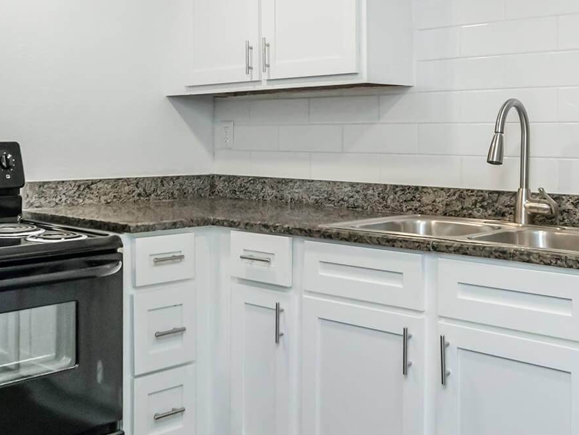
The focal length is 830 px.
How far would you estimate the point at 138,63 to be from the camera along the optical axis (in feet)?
11.5

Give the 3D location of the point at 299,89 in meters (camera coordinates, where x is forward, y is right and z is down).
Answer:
(3.17, 0.03, -0.49)

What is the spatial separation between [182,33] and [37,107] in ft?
2.43

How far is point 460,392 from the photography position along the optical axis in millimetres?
2362

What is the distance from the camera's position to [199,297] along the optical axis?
2936 mm

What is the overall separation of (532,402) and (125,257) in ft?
4.23

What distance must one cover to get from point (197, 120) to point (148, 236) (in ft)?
3.75

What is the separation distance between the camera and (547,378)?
220 cm

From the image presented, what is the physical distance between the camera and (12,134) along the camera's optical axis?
3.04 meters

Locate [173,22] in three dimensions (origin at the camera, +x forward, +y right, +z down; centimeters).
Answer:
(357, -51, -85)

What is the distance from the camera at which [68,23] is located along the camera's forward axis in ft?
10.6

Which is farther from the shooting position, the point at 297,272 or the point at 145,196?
the point at 145,196

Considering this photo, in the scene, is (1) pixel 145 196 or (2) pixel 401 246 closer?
(2) pixel 401 246

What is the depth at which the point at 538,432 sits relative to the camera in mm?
2223

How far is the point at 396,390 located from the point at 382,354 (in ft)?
0.35

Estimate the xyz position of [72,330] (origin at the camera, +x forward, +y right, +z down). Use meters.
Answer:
(2.37, -0.63, 0.33)

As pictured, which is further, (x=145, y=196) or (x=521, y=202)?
(x=145, y=196)

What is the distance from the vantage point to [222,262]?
294cm

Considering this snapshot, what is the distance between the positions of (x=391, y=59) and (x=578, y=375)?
1314 millimetres

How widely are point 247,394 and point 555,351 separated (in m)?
1.12

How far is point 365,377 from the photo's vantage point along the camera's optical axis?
8.42 feet
